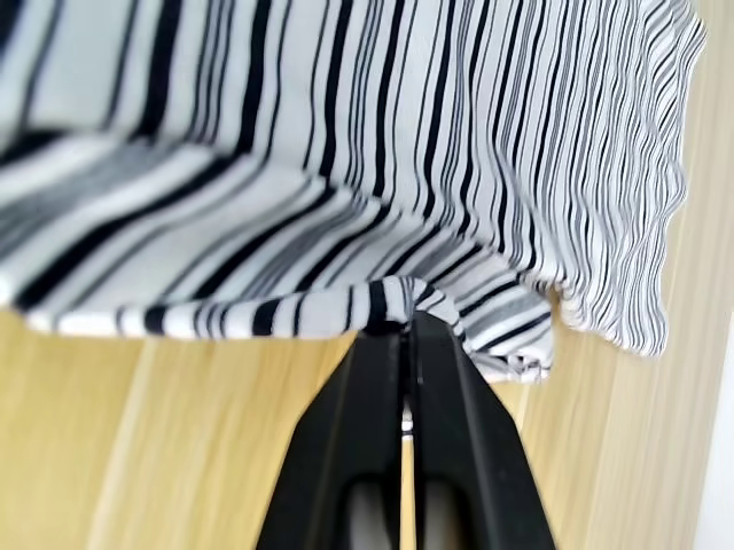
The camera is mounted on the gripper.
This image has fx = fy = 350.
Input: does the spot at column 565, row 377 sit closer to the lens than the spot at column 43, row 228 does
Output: no
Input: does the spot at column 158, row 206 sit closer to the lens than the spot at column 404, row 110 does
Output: yes
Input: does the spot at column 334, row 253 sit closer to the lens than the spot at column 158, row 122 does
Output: no
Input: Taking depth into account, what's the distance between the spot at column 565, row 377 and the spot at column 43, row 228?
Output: 283 mm
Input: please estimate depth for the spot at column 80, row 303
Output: 78 mm
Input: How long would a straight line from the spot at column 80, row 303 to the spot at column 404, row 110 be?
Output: 117 mm
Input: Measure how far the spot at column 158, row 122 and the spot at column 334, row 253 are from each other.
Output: 58 mm
